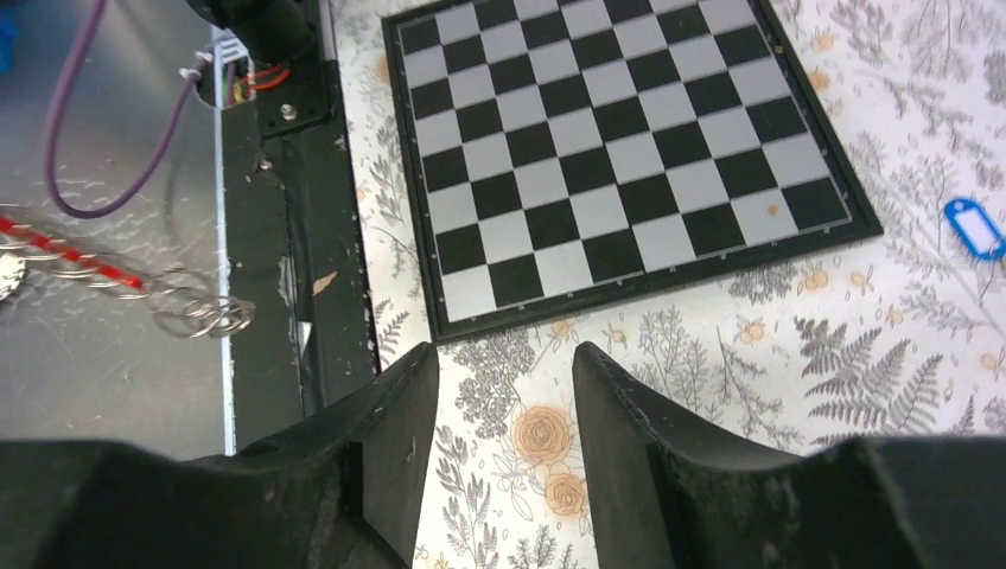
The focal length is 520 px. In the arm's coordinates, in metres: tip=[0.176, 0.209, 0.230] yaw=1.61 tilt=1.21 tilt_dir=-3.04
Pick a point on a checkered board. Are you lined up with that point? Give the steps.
Checkered board: at (626, 165)
Where the gripper would land if lowered straight down: (564, 418)
Gap right in the picture ≈ 0.056 m
Gap up in the picture ≈ 0.182 m
Picture right, in the arm's axes = (cos(yaw), sin(yaw)) = (cos(1.61), sin(1.61)) = (-0.039, 0.999)
Picture up, in the arm's axes = (-sin(yaw), cos(yaw)) = (-0.999, -0.039)
Move = gap right × picture right + gap up × picture up = 0.056 × (-0.039, 0.999) + 0.182 × (-0.999, -0.039) = (-0.184, 0.049) m
Goal = tip + move = (0.176, 0.209) + (-0.184, 0.049) = (-0.008, 0.258) m
Length of the move = √((-0.184)² + 0.049²) = 0.190 m
Lined up (within 0.02 m)? 0.190 ≥ 0.02, so no
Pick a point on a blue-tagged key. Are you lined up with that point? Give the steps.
Blue-tagged key: at (973, 224)
Where the gripper would land if lowered straight down: (564, 418)
Gap right in the picture ≈ 0.285 m
Gap up in the picture ≈ 0.123 m
Picture right, in the arm's axes = (cos(yaw), sin(yaw)) = (cos(1.61), sin(1.61)) = (-0.039, 0.999)
Picture up, in the arm's axes = (-sin(yaw), cos(yaw)) = (-0.999, -0.039)
Move = gap right × picture right + gap up × picture up = 0.285 × (-0.039, 0.999) + 0.123 × (-0.999, -0.039) = (-0.134, 0.280) m
Goal = tip + move = (0.176, 0.209) + (-0.134, 0.280) = (0.042, 0.489) m
Length of the move = √((-0.134)² + 0.280²) = 0.310 m
Lined up (within 0.02 m)? 0.310 ≥ 0.02, so no
